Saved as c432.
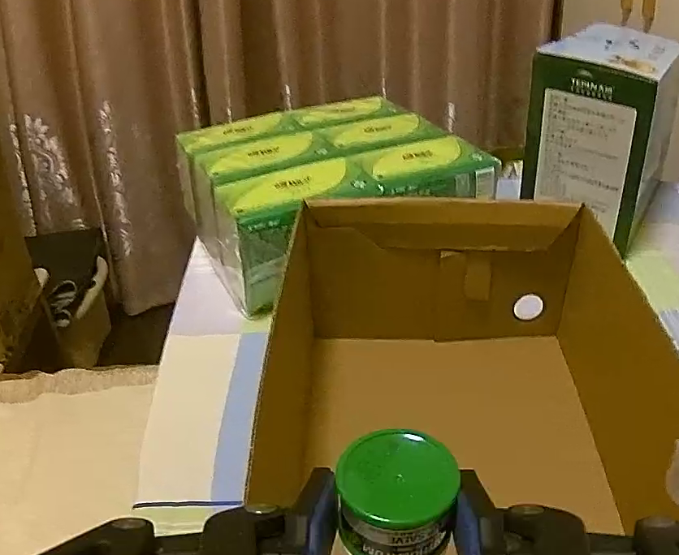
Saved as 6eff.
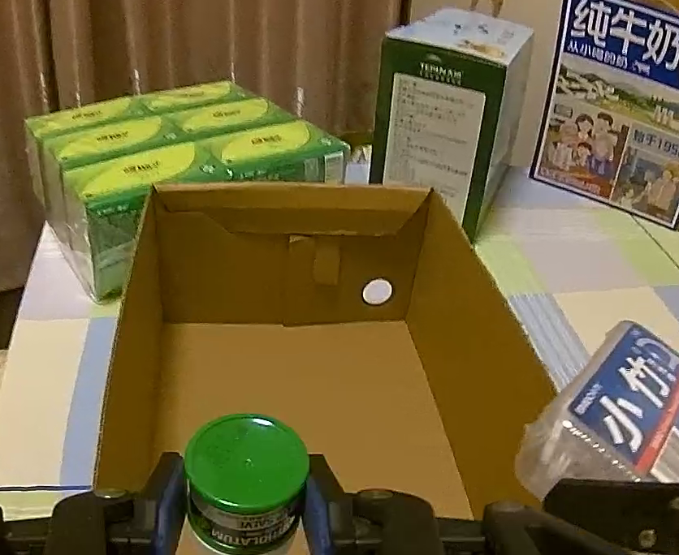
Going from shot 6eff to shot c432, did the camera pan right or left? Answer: left
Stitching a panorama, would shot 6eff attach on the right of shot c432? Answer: yes
